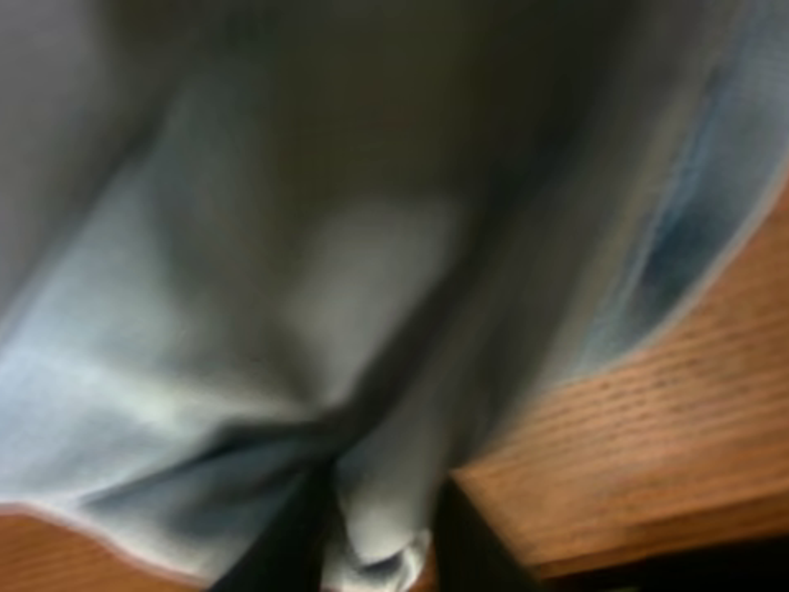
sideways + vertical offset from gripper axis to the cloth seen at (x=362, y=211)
0.002m to the left and 0.050m up
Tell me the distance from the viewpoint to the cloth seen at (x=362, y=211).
Roughly 0.077m
